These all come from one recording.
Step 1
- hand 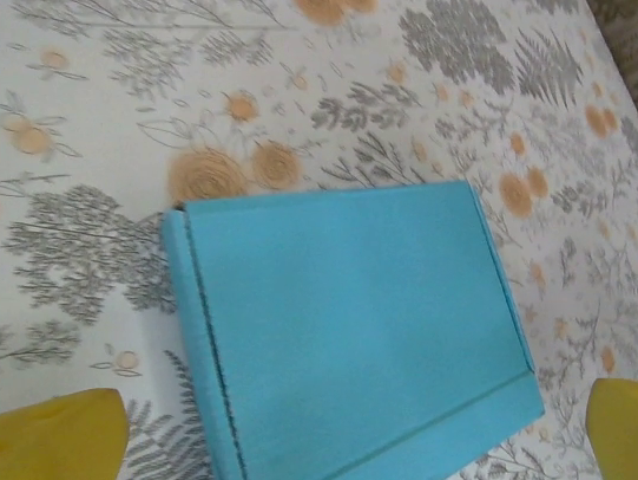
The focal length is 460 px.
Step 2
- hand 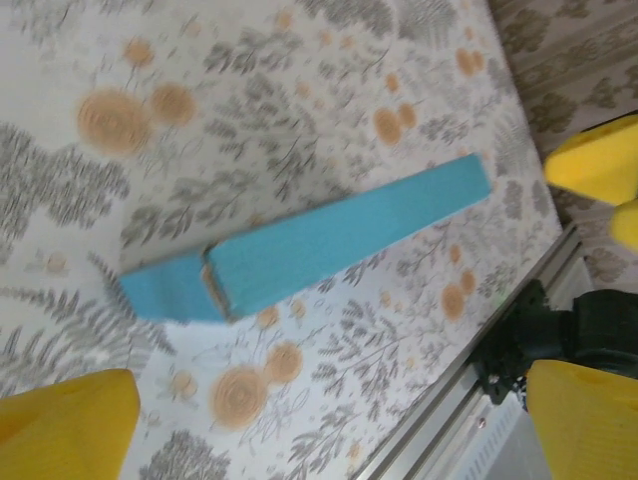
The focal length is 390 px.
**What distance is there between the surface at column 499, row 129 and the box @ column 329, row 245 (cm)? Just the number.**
50.4

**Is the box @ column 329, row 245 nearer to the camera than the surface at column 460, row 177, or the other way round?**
box @ column 329, row 245

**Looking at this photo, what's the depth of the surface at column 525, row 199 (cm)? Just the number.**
57.9

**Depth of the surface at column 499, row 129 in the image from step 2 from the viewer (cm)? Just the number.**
56.2

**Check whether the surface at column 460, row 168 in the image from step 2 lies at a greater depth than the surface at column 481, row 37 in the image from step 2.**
Nope.

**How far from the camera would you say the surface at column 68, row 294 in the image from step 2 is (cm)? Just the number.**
21.2

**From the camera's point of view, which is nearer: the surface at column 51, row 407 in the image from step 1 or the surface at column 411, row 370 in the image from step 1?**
surface at column 51, row 407 in the image from step 1

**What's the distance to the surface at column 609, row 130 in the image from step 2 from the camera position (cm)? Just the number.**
22.7

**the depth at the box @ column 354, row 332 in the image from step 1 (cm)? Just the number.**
22.3

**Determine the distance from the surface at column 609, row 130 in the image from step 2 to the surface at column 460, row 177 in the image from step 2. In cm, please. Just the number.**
9.3

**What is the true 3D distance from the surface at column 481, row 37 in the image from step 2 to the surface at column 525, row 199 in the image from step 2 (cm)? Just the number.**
24.8

